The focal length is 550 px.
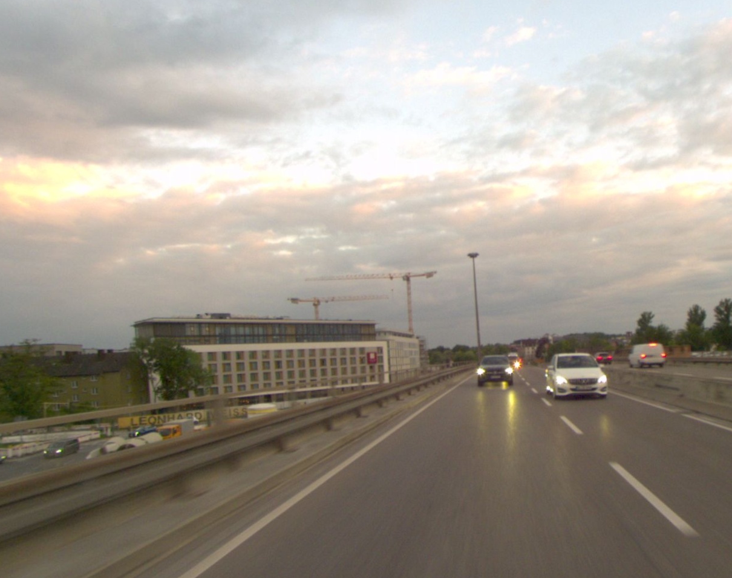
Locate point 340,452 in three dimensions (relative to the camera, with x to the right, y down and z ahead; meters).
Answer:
(-0.39, 2.80, 9.48)

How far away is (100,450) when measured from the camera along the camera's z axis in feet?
235

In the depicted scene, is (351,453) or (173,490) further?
(351,453)

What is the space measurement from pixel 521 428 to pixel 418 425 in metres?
2.82

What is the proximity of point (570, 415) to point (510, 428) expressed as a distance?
8.75ft

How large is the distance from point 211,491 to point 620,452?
594 cm

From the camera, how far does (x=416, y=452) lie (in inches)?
373

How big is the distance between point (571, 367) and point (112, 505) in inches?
674

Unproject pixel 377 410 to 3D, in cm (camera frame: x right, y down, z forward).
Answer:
(41, 341, 1545)

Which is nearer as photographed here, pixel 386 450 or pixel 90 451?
pixel 386 450

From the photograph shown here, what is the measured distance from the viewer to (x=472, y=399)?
19.8m

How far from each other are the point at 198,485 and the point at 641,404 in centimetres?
1303

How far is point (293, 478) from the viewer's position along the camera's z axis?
24.5 feet

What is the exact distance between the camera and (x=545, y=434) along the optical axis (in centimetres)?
1033

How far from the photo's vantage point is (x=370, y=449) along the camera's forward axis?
402 inches

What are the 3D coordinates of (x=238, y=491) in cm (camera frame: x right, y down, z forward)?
(-145, 241, 677)

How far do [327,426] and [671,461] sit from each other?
21.1 ft

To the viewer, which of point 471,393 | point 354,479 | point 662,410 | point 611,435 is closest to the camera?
point 354,479

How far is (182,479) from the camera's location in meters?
5.93

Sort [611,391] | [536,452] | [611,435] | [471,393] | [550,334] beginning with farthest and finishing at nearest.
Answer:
[550,334], [471,393], [611,391], [611,435], [536,452]

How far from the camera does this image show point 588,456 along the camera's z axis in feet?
25.8

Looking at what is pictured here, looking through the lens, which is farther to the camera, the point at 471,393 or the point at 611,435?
the point at 471,393

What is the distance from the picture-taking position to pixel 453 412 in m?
16.0
